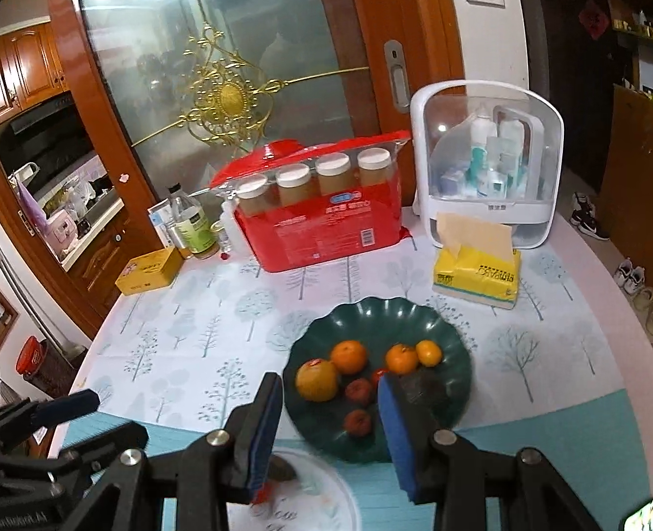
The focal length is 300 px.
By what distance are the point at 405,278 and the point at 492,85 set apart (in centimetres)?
36.9

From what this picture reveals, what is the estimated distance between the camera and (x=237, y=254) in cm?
67.0

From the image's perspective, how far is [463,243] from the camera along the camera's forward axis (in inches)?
16.35

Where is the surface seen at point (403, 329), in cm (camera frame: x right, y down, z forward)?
(10.9, 8.8, 40.5)

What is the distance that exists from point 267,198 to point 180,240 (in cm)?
35.3

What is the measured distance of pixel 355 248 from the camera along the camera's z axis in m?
0.56

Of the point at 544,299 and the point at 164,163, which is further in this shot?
the point at 164,163

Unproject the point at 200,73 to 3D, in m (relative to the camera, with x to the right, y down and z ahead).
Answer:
(-0.278, -0.437, 0.526)

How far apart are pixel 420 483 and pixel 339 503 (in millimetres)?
278

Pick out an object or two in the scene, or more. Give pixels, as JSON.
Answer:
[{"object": "glass sliding door", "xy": [231, 63]}]

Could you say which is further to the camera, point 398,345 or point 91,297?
point 91,297

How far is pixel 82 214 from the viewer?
1.24m

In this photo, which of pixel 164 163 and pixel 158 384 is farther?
pixel 164 163

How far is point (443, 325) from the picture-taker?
0.38 metres

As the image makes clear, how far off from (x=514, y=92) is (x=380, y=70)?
265mm

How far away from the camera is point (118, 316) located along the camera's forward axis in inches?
24.01

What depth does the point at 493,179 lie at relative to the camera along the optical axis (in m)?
0.42

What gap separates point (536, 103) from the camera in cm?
34.2
